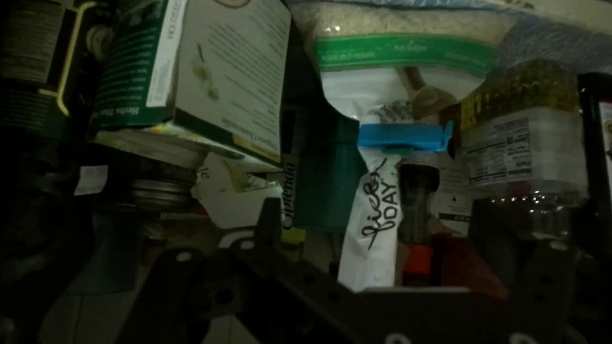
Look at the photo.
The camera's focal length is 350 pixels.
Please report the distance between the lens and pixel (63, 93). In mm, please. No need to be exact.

~177 mm.

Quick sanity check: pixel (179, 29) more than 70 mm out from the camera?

Yes.

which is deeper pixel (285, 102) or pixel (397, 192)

Pixel (285, 102).

